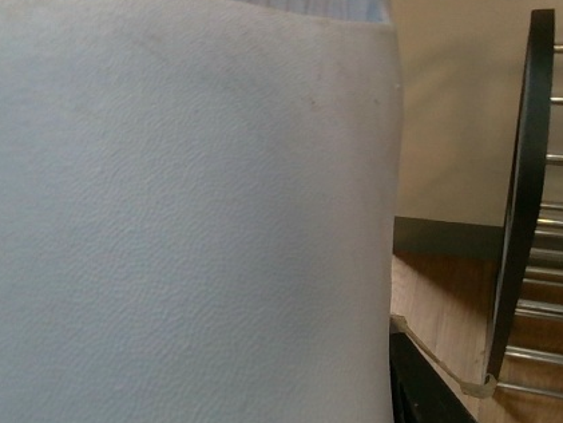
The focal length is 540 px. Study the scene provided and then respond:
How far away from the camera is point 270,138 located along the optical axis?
6.6 cm

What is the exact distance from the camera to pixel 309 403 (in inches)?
2.46

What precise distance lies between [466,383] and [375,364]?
69.8 cm

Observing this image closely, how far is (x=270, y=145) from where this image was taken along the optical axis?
2.61 inches

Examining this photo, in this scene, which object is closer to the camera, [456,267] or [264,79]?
[264,79]

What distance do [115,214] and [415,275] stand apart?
0.817 meters

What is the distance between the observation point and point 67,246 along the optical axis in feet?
0.203

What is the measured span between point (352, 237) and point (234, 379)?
2.4cm

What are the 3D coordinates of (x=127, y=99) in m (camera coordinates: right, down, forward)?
(-0.018, -0.013, 0.065)

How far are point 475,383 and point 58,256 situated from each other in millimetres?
754

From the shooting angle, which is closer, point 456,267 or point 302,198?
point 302,198

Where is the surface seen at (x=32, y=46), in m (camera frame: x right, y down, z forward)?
(-0.030, -0.020, 0.067)

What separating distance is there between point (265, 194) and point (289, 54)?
0.063ft

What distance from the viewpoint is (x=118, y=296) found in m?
0.061

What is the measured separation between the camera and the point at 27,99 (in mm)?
66

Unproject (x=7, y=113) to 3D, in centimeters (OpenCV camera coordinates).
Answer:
(-3.3, -1.2, 6.6)

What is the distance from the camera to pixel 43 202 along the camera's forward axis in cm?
6.3

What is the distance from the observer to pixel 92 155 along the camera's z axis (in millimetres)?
64

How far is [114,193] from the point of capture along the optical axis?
0.063 metres
